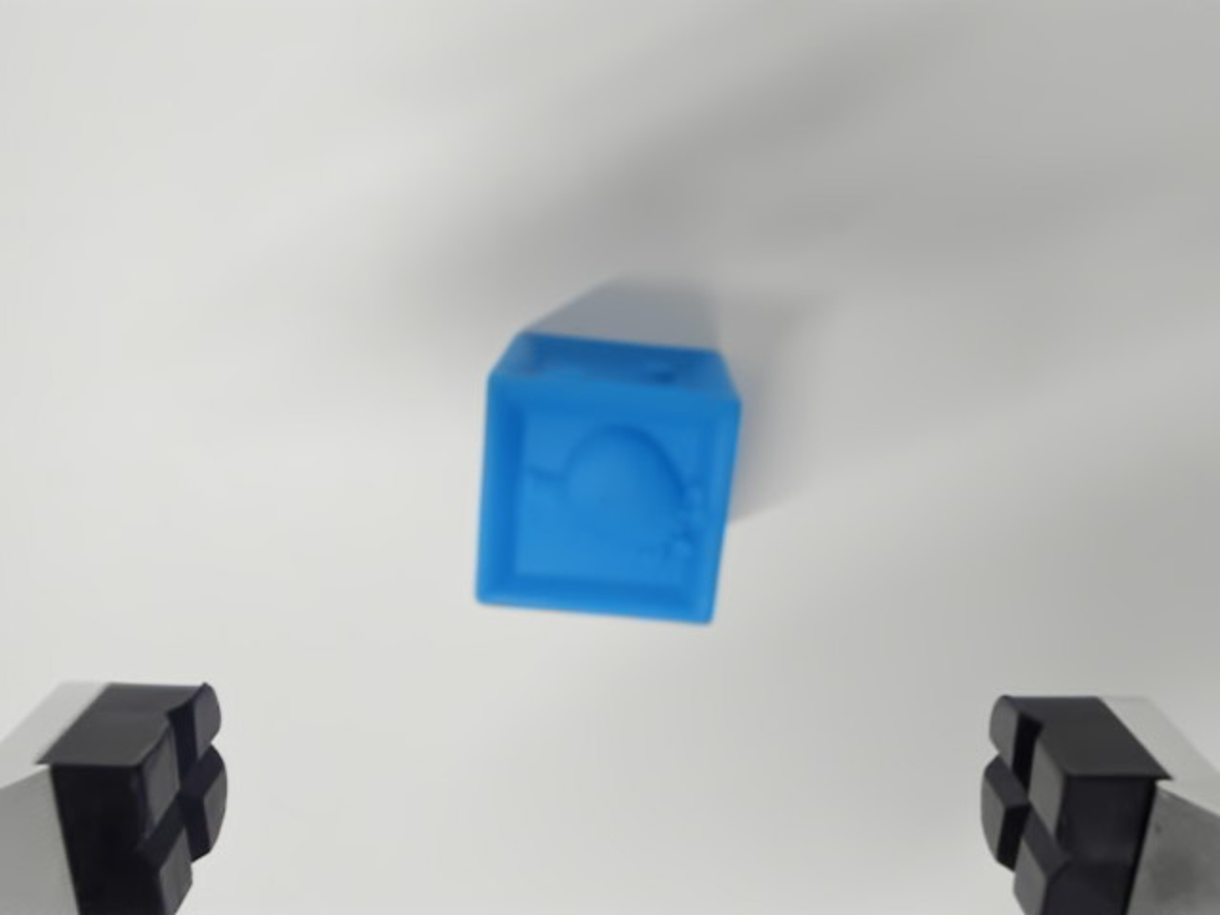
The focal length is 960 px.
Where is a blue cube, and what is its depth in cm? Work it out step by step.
Location: (612, 437)
Edge pixels: (484, 465), (729, 488)
Size in pixels = √((729 − 484)² + (488 − 465)²) = 246 px
True size ≈ 5.2 cm
Distance from the camera = focal length × true size / size in pixels = 960 × 5.2 / 246 = 20.3 cm
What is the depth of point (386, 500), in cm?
26.4
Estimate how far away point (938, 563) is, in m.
0.27
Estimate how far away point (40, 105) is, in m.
0.23
